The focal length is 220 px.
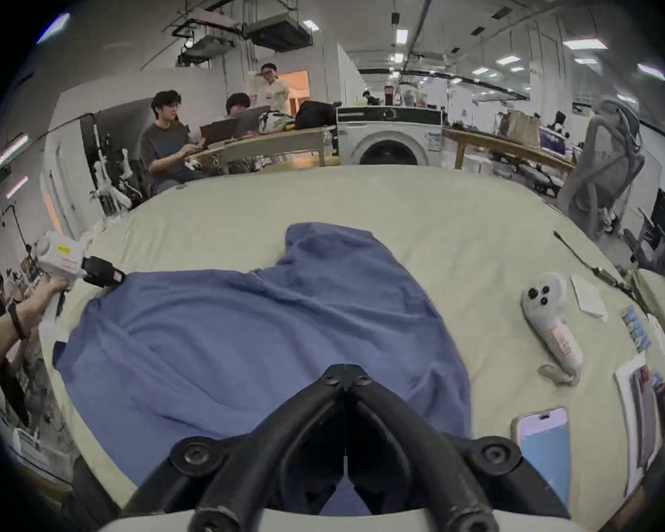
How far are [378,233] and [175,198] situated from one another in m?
0.951

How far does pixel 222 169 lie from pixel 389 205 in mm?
1480

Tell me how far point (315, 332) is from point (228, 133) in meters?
1.501

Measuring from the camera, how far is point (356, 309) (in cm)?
22.3

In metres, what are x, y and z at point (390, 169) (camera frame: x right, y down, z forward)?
(0.224, -0.383, 0.780)

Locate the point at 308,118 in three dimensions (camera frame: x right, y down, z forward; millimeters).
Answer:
(-141, -809, 1003)

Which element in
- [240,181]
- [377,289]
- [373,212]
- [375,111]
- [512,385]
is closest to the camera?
[512,385]

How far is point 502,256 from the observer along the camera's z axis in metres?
0.287

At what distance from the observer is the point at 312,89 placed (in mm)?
4445

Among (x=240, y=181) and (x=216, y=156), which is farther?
(x=216, y=156)

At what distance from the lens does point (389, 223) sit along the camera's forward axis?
15.52 inches

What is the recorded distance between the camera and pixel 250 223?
44.8 centimetres

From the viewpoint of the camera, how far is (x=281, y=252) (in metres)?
0.342

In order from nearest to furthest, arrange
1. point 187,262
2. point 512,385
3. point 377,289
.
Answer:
point 512,385 < point 377,289 < point 187,262

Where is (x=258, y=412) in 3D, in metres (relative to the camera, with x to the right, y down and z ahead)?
(-0.065, 0.124, 0.149)

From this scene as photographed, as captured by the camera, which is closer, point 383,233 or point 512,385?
point 512,385

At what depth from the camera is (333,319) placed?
219 millimetres

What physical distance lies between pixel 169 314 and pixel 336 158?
1226 mm

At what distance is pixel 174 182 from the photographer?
4.152 ft

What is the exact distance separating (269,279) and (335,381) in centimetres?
20.6

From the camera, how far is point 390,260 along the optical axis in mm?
273

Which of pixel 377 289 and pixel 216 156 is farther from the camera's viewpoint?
pixel 216 156

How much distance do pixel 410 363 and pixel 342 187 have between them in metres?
0.535
